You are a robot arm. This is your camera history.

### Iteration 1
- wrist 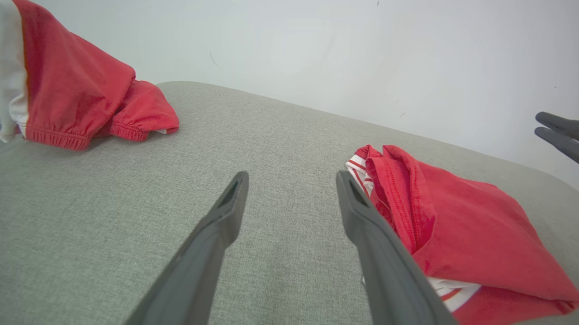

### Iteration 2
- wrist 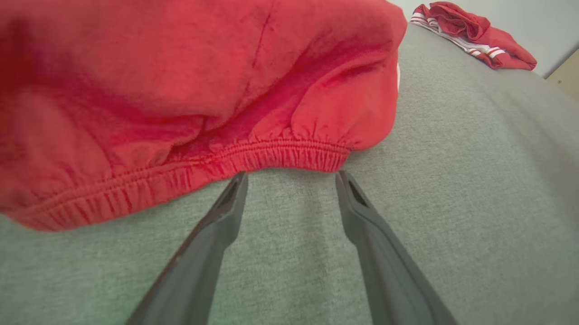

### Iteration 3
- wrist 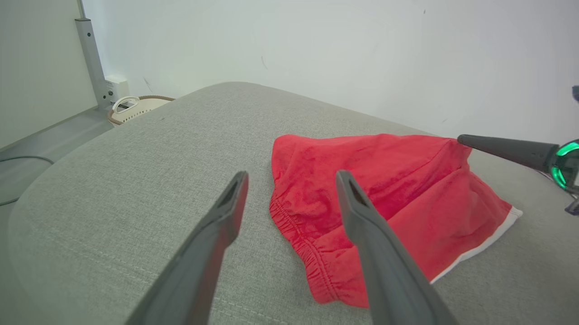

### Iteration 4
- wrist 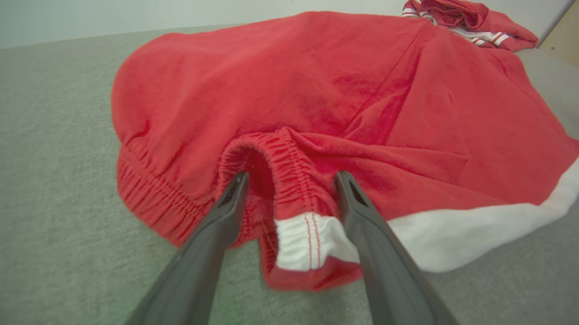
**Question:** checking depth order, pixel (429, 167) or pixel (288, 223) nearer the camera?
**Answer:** pixel (288, 223)

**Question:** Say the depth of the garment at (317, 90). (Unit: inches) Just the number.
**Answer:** 5

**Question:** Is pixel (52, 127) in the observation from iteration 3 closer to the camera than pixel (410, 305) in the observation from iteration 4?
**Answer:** No.

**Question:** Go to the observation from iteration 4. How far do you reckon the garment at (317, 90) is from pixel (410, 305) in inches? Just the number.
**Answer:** 4

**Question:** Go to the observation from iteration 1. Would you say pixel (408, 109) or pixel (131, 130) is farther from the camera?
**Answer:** pixel (408, 109)

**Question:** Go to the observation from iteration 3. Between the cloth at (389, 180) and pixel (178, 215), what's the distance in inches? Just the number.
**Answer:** 8

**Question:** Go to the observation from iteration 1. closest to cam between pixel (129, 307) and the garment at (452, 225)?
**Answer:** pixel (129, 307)

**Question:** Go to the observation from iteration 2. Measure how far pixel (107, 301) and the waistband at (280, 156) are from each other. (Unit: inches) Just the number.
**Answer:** 4

